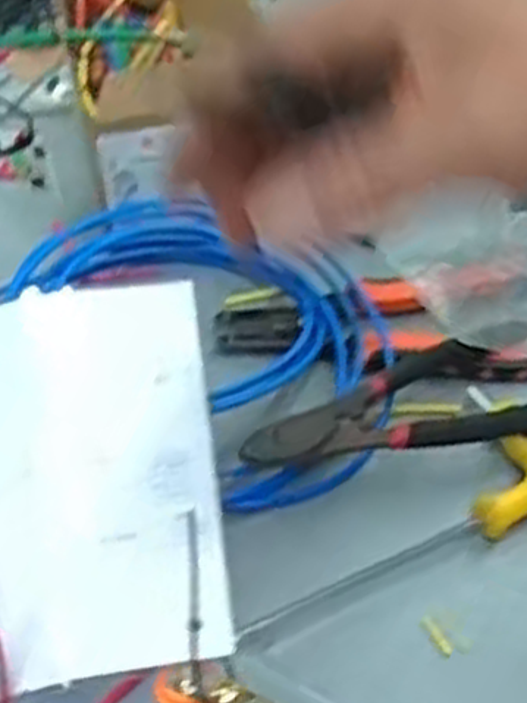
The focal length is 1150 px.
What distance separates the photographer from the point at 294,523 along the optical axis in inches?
19.94

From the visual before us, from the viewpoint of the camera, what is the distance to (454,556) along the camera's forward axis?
19.59 inches

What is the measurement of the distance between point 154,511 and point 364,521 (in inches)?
4.21

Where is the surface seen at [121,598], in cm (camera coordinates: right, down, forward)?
(-5.5, 9.6, 43.5)

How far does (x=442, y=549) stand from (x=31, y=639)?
18.2 centimetres

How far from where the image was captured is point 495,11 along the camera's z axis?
311 mm

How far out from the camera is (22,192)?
68.3 centimetres

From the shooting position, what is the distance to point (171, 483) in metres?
0.46

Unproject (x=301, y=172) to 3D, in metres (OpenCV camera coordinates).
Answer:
(0.010, -0.049, 0.326)

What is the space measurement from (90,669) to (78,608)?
29 millimetres

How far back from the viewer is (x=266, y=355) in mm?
588

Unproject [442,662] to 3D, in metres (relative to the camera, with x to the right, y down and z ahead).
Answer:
(0.073, 0.128, 0.461)

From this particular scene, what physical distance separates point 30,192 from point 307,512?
0.939 feet

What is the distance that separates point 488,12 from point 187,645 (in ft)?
0.77

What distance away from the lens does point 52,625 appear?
0.44m

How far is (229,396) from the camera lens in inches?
21.03

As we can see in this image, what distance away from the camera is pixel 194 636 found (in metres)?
0.41

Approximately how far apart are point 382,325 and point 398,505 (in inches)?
3.98
